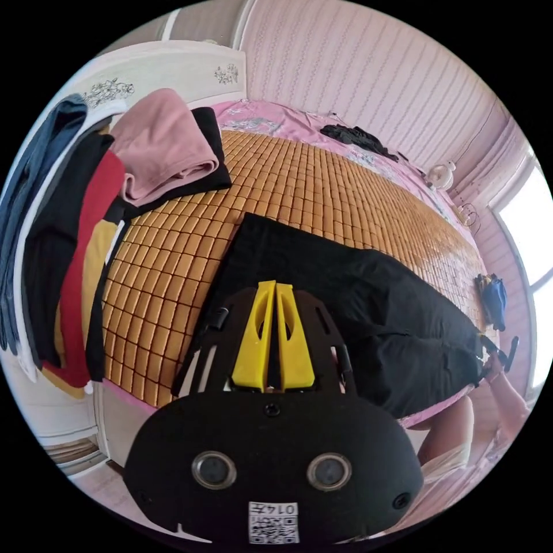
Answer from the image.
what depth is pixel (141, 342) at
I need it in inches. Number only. 7.3
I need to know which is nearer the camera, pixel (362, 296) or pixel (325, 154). pixel (362, 296)
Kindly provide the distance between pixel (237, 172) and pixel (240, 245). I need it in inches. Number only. 9.8
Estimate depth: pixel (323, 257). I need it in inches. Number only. 11.5
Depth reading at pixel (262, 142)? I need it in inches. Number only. 18.9
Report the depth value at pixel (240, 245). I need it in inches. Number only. 10.7
